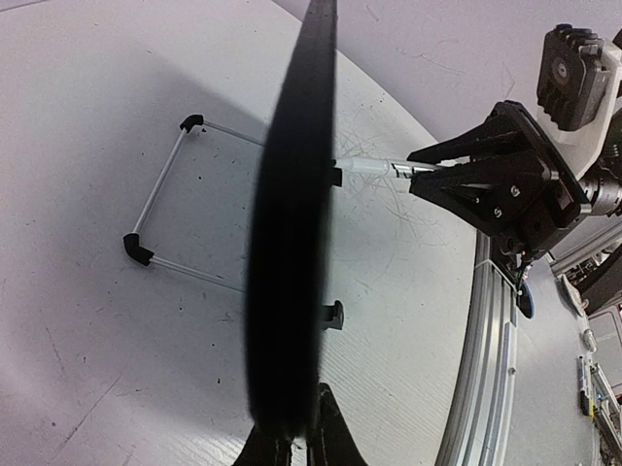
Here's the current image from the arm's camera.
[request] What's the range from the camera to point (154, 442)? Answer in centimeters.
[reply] 15.4 cm
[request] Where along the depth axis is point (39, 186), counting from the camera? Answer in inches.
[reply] 7.5 in
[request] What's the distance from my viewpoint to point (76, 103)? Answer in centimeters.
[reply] 24.3 cm
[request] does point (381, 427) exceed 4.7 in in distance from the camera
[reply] Yes
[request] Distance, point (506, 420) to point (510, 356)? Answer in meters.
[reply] 0.092 m
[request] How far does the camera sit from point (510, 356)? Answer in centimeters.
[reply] 35.9 cm
